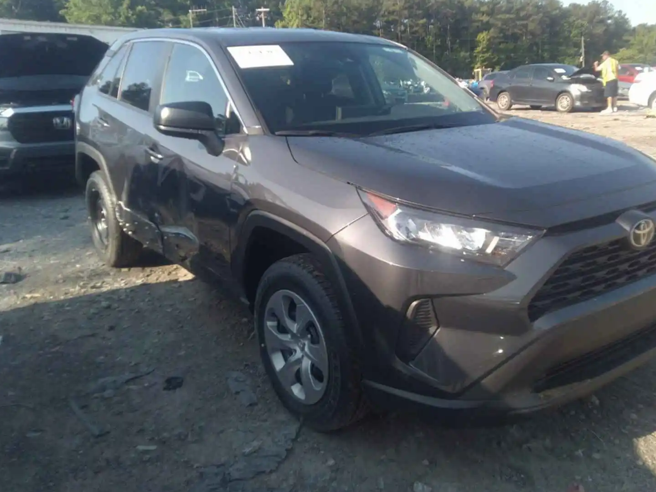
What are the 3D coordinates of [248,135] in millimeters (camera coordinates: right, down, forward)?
(-390, -544, 3247)

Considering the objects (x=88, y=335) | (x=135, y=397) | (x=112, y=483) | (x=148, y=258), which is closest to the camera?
(x=112, y=483)

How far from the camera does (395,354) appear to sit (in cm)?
251

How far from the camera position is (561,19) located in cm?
6572

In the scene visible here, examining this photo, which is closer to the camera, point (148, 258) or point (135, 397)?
point (135, 397)

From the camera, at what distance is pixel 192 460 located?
2.98m

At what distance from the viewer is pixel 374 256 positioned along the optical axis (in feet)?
8.13

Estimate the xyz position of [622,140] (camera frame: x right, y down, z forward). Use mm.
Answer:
(5189, -1866, 11197)

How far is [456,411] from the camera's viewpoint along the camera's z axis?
2.45 meters

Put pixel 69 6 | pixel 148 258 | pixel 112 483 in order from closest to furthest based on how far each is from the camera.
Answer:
pixel 112 483 → pixel 148 258 → pixel 69 6

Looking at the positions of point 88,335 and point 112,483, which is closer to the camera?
point 112,483

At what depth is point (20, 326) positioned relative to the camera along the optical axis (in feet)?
14.6

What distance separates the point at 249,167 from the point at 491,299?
1385mm

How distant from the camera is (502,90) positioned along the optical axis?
20365 mm

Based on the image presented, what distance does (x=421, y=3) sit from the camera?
187 feet

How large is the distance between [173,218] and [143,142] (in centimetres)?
64

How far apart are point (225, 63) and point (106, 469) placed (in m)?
2.10

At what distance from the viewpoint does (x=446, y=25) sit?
58.1 m

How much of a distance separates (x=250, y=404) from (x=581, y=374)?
1644 mm

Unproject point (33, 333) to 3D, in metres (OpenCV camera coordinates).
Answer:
(-1.87, 0.56, 4.34)

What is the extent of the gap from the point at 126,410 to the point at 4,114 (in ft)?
18.3

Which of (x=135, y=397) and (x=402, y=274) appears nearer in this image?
(x=402, y=274)

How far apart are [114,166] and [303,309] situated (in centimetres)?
241
